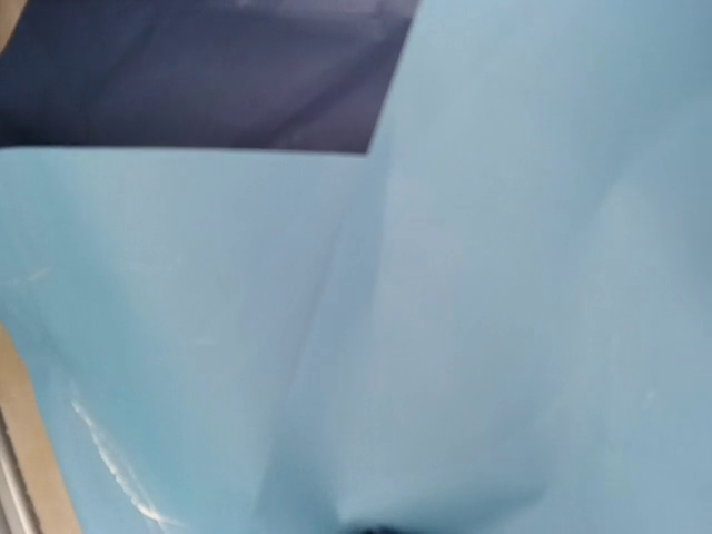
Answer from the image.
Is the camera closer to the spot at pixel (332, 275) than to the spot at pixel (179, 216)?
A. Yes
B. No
A. Yes
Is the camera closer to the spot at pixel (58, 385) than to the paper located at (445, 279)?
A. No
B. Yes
A. No
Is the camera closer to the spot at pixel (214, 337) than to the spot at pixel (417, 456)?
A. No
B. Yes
A. No
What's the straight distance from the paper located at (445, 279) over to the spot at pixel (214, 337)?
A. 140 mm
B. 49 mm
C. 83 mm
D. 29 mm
B. 49 mm
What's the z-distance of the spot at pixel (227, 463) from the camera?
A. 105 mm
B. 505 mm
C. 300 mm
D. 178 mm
A. 105 mm
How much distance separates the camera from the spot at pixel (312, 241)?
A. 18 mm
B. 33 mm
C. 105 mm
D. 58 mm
C. 105 mm
